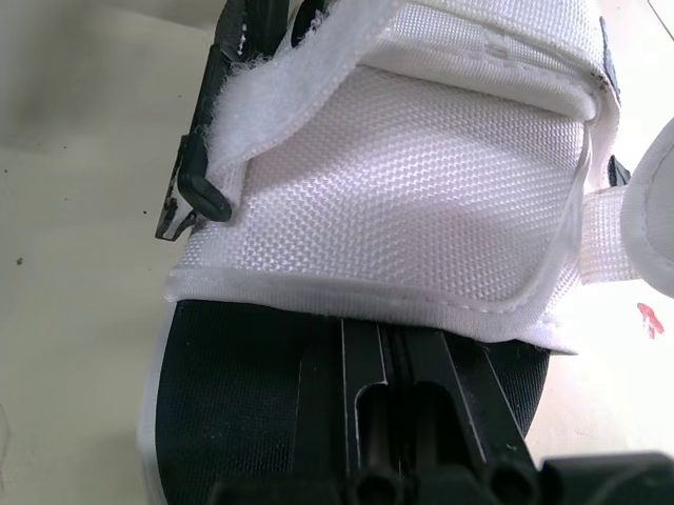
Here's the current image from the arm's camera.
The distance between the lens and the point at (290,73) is 72 mm.
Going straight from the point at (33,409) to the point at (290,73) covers 94 mm.
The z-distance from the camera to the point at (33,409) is 94 mm.
